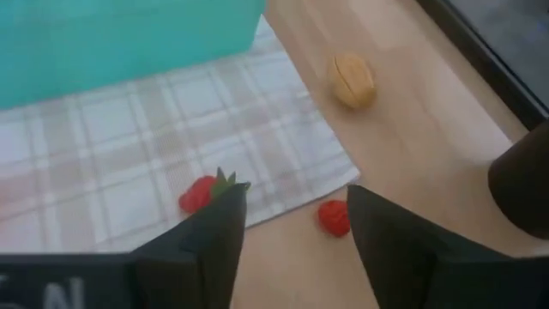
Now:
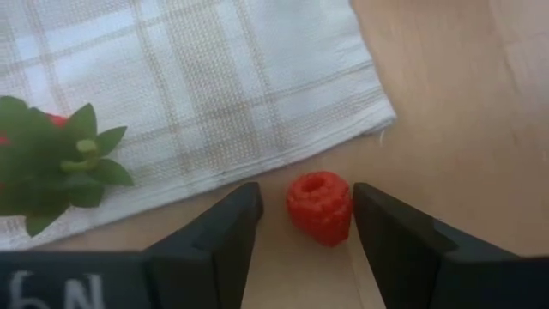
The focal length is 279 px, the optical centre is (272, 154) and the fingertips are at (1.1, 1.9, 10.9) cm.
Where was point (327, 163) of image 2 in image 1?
[332, 197]
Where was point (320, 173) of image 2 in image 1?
[331, 200]
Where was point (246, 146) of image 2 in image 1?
[294, 191]
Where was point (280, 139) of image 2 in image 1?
[310, 187]
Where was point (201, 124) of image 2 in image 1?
[273, 182]
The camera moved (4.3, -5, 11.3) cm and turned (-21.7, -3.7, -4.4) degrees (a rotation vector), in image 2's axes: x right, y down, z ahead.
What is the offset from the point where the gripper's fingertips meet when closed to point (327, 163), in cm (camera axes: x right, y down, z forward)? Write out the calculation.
Same point in image 1: (332, 197)
Lens distortion: small
With the camera's turn undone = (332, 197) rotated by (21.7, 3.7, 4.4) degrees = (353, 95)
Shift in y = 95 − 163 = -68 px
Pixels from centre = 95 − 154 = -59 px
Depth = (focal length × move down − pixels from centre × move ahead) ÷ shift = (279 × (-5) − (-59) × 11.3) ÷ (-68) = (-1395 − (-666.7)) ÷ (-68) = -728.3 ÷ (-68) = 10.7 cm
Right of the camera = (x − centre x) × depth ÷ focal length = (327 − 272) × 10.7 ÷ 279 = 2.1 cm
Down from the camera = (y − centre y) × depth ÷ focal length = (163 − 154) × 10.7 ÷ 279 = 0.3 cm
Offset = (right, down, depth) − fingertips = (2.1, 0.3, 10.7) − (1.1, 1.9, 10.9) = (1.0, -1.6, -0.2) cm
Between the fingers? maybe
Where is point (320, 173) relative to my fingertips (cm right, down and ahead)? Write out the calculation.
Same point in image 1: (331, 200)
Lens distortion: small
With the camera's turn undone = (331, 200) rotated by (21.7, 3.7, 4.4) degrees = (351, 98)
Shift in y = 98 − 173 = -75 px
Pixels from centre = 98 − 154 = -56 px
Depth = (focal length × move down − pixels from centre × move ahead) ÷ shift = (279 × (-5) − (-56) × 11.3) ÷ (-75) = (-1395 − (-632.8)) ÷ (-75) = -762.2 ÷ (-75) = 10.2 cm
Right of the camera = (x − centre x) × depth ÷ focal length = (320 − 272) × 10.2 ÷ 279 = 1.8 cm
Down from the camera = (y − centre y) × depth ÷ focal length = (173 − 154) × 10.2 ÷ 279 = 0.7 cm
Offset = (right, down, depth) − fingertips = (1.8, 0.7, 10.2) − (1.1, 1.9, 10.9) = (0.7, -1.2, -0.7) cm
Between the fingers? maybe
